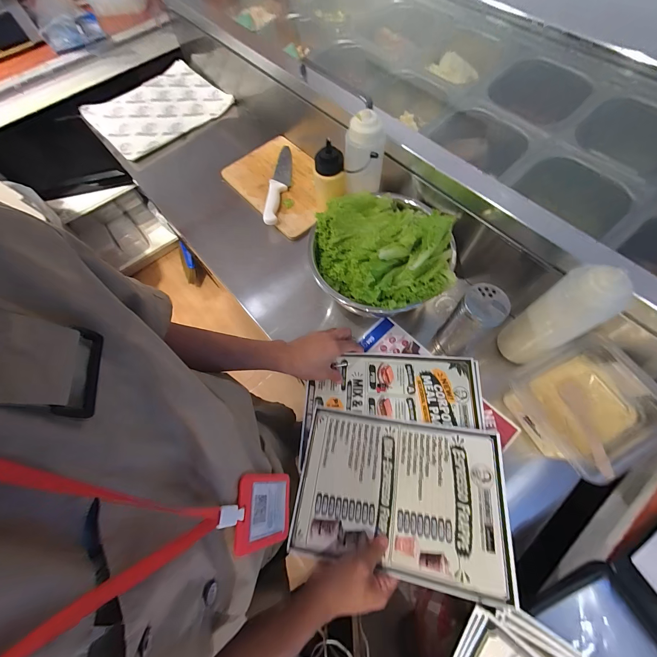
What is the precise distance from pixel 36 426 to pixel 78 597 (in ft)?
0.311

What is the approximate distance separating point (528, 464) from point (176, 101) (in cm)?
128.7

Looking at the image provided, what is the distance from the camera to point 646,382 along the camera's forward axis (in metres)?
0.421

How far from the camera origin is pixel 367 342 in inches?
22.36

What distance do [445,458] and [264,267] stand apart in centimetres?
198.0

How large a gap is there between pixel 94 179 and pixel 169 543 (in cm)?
160.0

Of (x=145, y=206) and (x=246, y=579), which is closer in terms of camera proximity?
(x=246, y=579)

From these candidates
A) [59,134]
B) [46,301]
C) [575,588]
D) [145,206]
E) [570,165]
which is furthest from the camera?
[145,206]

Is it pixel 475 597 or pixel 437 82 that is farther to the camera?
pixel 437 82

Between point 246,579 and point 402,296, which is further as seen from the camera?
point 402,296

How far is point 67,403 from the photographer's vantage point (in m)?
0.178

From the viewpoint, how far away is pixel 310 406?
524mm

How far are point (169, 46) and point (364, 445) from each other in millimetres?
1440

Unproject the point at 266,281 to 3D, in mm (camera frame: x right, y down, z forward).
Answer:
(-462, -348, 2219)

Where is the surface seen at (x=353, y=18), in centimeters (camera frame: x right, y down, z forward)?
(6.5, -80.9, 77.9)

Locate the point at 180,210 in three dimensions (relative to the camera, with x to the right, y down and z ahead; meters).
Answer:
(-0.953, -0.758, 1.917)

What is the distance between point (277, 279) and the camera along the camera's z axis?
2.198 meters

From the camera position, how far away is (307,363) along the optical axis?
461 millimetres

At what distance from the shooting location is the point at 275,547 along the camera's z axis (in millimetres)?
413

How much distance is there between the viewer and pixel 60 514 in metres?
0.180

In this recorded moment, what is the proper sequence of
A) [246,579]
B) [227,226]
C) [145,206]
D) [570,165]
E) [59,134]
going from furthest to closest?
[227,226]
[145,206]
[59,134]
[570,165]
[246,579]

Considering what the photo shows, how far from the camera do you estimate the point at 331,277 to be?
1.775ft

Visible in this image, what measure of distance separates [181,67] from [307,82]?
2.223ft
